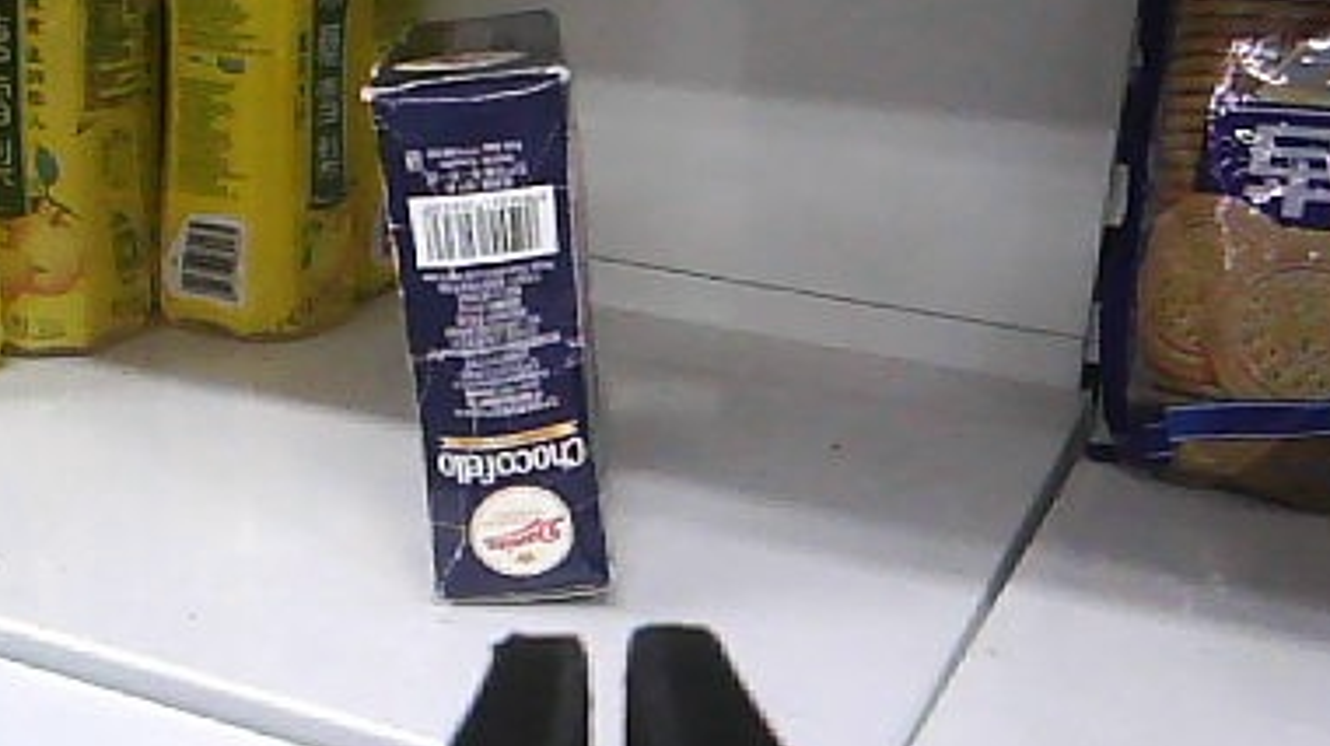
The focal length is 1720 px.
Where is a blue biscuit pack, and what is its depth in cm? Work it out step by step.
Pixel: (470, 99)
Edges: (406, 319), (584, 300)
Size in pixels = sqrt((584 - 406)^2 + (319 - 300)^2) = 179 px
True size ≈ 3.9 cm
Depth = focal length * true size / size in pixels = 1720 * 3.9 / 179 = 37.5 cm
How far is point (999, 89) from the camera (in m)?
0.60
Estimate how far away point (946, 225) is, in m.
0.62
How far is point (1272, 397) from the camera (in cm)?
48.2
